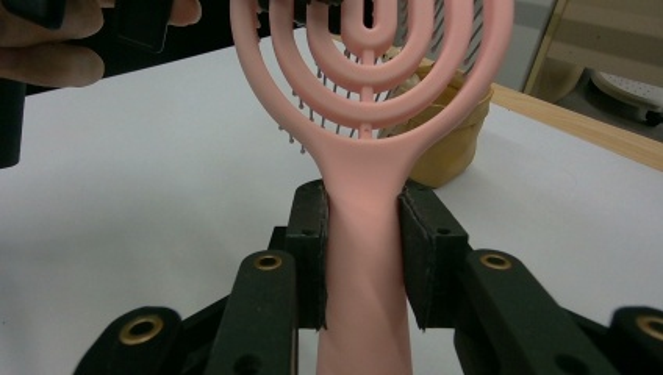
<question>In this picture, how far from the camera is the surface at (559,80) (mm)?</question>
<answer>1493 millimeters.</answer>
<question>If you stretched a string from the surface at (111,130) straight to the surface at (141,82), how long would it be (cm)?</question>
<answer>12.5 centimeters.</answer>
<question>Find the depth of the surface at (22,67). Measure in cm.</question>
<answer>15.3 centimeters.</answer>
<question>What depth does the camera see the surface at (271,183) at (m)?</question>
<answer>0.297 meters.</answer>
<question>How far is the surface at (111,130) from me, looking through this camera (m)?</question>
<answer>0.367 meters.</answer>
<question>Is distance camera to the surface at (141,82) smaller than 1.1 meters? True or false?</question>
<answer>True.</answer>
